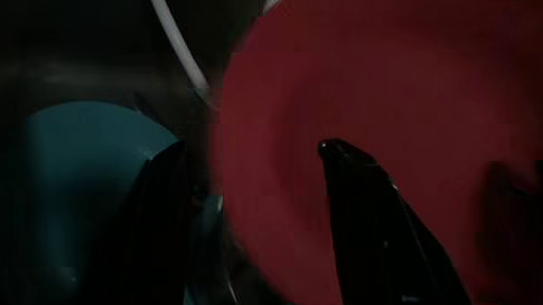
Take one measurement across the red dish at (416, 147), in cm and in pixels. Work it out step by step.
True size: about 15.9 cm
Edges: (218, 117), (532, 165)
Size in the image = sqrt((532 - 218)^2 + (165 - 117)^2) = 318 px
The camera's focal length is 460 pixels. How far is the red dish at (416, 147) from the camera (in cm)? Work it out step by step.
Depth = focal length * true size / size in the image = 460 * 15.9 / 318 = 23.0 cm
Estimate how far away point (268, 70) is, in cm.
25.9
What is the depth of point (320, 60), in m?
0.26
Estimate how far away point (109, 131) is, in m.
0.41
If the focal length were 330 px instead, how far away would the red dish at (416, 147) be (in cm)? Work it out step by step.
Depth = focal length * true size / size in the image = 330 * 15.9 / 318 = 16.5 cm
